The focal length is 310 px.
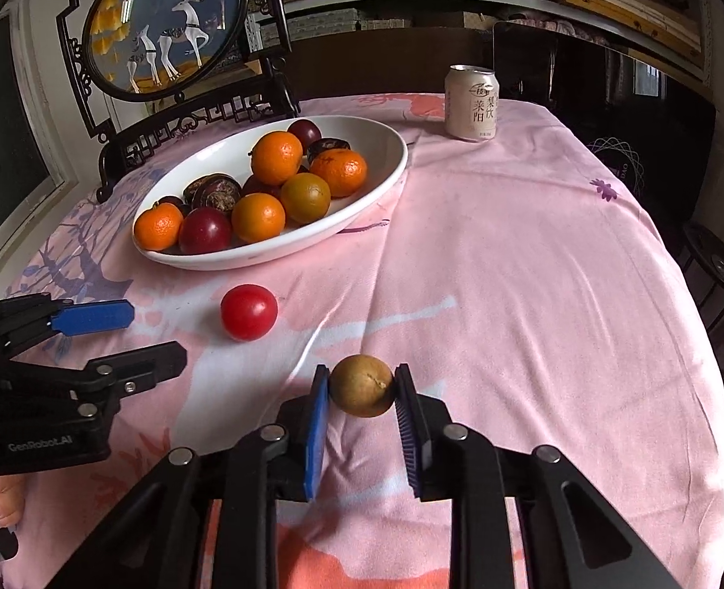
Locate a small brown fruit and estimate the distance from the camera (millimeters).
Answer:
(361, 386), 108 millimeters

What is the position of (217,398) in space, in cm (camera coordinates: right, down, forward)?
(-7.5, 5.4, 14.3)

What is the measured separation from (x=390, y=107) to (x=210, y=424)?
0.490m

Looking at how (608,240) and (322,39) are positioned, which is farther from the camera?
(322,39)

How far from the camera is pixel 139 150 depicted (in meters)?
0.419

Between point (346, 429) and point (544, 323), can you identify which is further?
point (544, 323)

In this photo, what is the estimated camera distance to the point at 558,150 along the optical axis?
11.21 inches

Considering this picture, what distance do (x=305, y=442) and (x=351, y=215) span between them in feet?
0.451

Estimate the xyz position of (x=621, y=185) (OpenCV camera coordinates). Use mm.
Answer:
(264, -112, 219)

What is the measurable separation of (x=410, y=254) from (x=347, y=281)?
44 millimetres

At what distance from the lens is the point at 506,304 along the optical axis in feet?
0.526

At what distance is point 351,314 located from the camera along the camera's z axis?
170 mm

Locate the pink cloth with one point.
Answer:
(520,269)

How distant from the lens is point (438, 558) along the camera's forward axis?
8.4 cm

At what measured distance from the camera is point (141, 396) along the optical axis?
145mm

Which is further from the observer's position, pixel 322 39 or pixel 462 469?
pixel 322 39

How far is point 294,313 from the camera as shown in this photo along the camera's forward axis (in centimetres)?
17.5

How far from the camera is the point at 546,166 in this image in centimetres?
25.5

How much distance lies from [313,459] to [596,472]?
12.3cm
